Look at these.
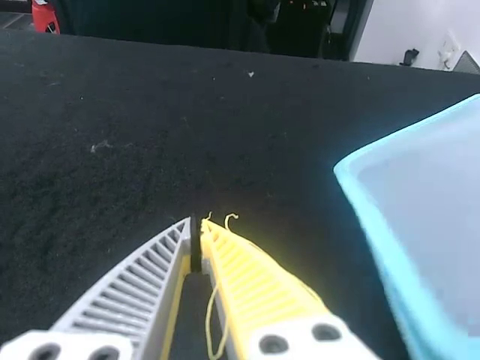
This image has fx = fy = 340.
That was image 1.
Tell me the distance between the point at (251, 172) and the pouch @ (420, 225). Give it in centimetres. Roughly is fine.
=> 15 centimetres
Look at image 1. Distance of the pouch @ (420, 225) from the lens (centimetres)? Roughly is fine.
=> 27 centimetres
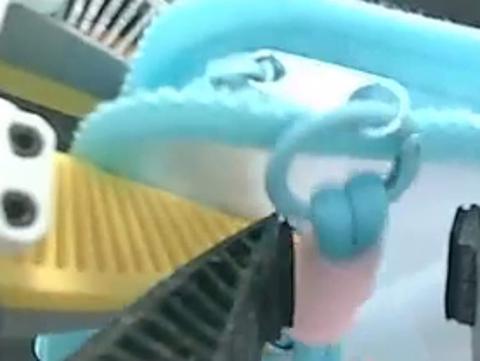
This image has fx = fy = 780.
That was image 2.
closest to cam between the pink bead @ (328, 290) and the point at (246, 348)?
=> the point at (246, 348)
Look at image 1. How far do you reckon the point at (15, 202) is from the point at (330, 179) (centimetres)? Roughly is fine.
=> 30 centimetres
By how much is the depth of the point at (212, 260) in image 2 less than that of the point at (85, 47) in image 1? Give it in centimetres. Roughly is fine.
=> 39 centimetres
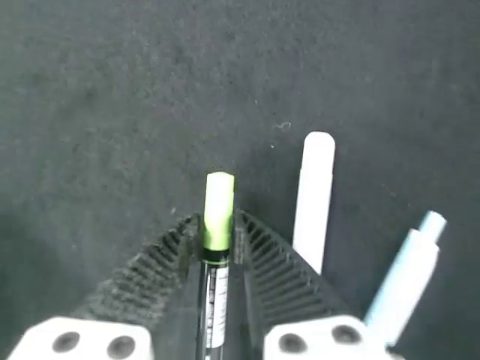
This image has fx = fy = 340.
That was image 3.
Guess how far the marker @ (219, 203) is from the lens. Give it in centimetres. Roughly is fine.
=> 12 centimetres
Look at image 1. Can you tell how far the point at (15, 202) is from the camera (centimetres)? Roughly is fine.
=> 32 centimetres
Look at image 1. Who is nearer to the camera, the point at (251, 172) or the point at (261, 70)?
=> the point at (251, 172)
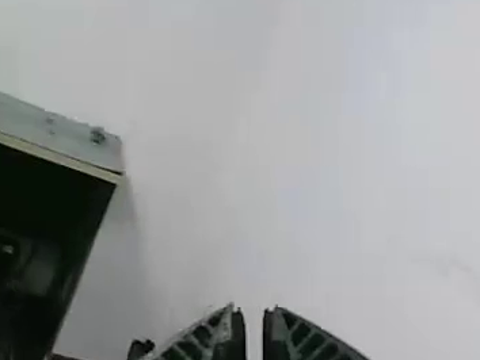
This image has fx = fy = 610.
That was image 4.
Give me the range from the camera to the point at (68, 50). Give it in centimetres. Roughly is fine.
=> 159 centimetres
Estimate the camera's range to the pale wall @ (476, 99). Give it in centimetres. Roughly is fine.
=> 75 centimetres
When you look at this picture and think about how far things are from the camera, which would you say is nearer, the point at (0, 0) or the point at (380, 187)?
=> the point at (380, 187)
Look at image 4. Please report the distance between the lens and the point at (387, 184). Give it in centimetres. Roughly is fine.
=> 86 centimetres
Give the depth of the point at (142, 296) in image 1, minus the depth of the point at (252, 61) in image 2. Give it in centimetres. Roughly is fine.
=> -3 centimetres
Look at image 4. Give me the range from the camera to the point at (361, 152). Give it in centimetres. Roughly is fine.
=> 94 centimetres
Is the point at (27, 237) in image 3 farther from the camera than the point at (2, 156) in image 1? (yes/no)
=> no
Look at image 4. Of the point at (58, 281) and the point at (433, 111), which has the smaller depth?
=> the point at (433, 111)
